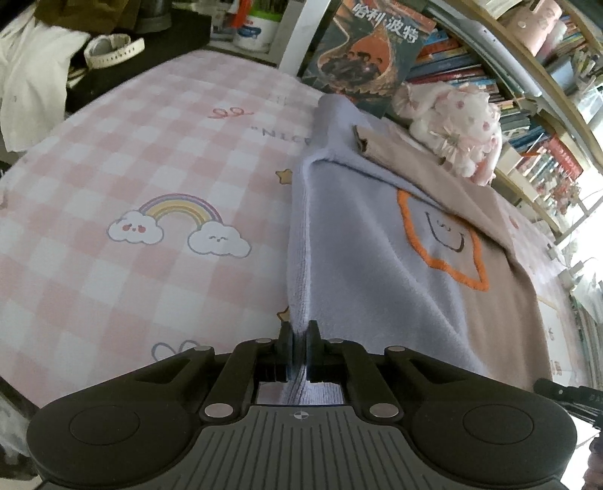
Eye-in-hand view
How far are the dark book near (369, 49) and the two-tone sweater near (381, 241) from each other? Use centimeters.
Approximately 37.8 centimetres
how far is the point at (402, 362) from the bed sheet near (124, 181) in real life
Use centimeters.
Approximately 22.3 centimetres
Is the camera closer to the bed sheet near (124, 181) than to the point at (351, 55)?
Yes
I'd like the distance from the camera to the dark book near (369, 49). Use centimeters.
Approximately 37.3 centimetres
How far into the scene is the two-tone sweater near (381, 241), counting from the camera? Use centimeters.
Approximately 22.6 centimetres
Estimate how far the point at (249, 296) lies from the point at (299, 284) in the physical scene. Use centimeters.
Approximately 3.2 centimetres
